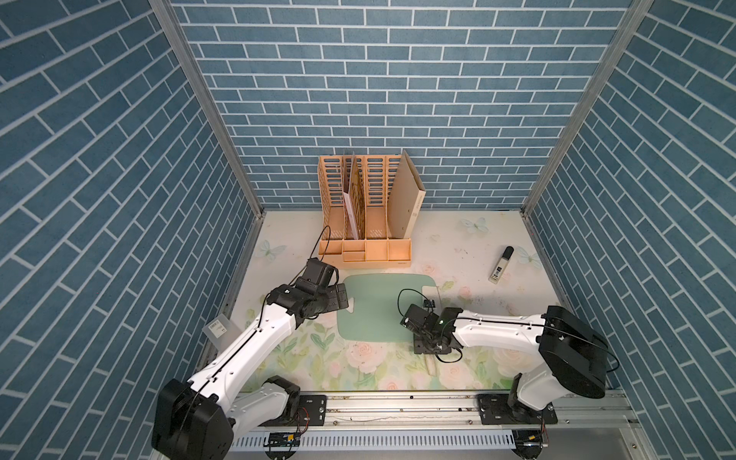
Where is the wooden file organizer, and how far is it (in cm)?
(355, 210), 95.2 cm
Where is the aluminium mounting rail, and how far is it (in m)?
(442, 424), 0.742 m
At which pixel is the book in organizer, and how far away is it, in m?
(353, 200), 0.911 m
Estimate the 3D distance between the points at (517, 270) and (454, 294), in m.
0.275
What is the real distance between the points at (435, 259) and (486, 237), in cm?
25.5
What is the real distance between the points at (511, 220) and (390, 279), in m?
0.607
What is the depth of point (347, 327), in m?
0.895
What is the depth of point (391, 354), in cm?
85.1
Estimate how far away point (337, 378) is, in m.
0.806
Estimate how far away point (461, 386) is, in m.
0.796
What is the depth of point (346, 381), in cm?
80.1
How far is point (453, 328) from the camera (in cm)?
59.6
